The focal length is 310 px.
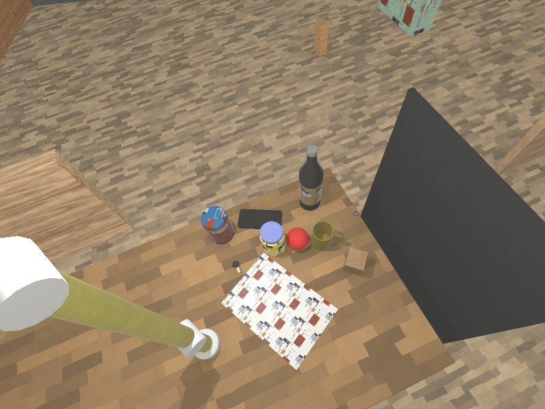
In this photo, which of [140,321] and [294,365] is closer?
[140,321]

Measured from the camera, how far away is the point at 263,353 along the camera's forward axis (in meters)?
0.91

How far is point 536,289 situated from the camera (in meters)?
0.84

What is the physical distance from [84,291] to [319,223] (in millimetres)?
739

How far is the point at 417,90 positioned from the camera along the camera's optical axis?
2396 millimetres

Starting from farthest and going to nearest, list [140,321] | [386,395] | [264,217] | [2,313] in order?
[264,217]
[386,395]
[140,321]
[2,313]

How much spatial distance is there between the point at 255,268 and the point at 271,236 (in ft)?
0.49

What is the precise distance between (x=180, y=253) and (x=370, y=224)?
1083mm

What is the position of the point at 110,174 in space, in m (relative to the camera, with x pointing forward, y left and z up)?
(2.249, 1.165, 0.218)

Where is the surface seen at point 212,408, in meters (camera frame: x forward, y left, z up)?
(0.853, 0.163, -0.557)

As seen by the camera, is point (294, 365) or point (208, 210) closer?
point (294, 365)

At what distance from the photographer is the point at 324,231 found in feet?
3.46

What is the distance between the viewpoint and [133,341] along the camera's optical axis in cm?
95.2

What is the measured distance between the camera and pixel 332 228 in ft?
3.24

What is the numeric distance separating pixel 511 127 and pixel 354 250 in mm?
1958

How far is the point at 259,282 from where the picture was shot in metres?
1.01

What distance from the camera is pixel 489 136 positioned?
214.0cm
